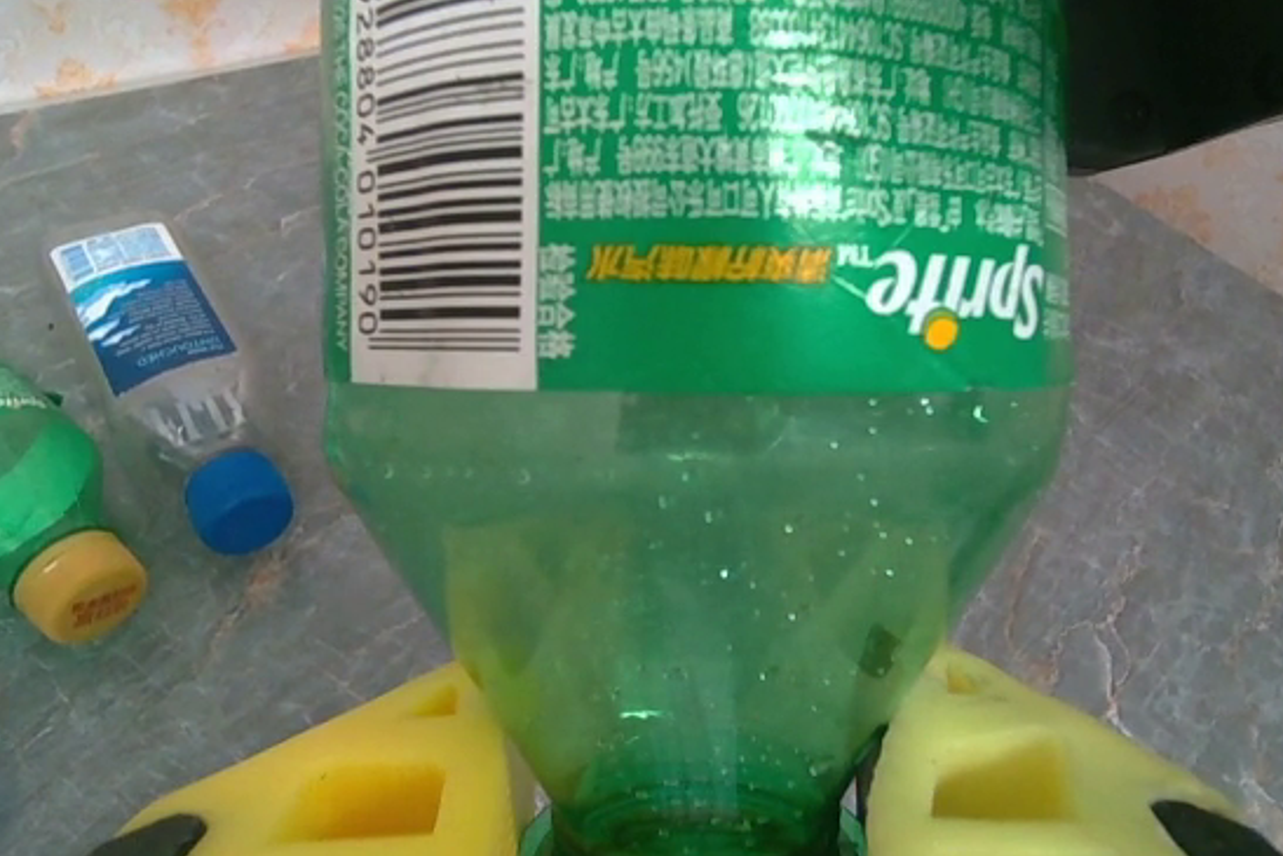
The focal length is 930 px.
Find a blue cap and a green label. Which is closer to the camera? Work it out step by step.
Blue cap: at (238, 498), depth: about 29.4 cm
Green label: at (700, 118), depth: about 5.1 cm
Depths: 5.1 < 29.4
Answer: green label
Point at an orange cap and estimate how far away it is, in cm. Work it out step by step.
Location: (80, 587)
Edge pixels: (45, 551), (118, 624)
Size in pixels = sqrt((118 - 45)^2 + (624 - 551)^2) = 103 px
True size: about 3.1 cm
Depth = focal length * true size / size in pixels = 930 * 3.1 / 103 = 28.0 cm
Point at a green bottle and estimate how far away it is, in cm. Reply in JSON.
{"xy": [695, 317], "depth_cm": 5.1}
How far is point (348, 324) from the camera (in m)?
0.061
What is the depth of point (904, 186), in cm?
5.3
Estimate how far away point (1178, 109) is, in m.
0.121
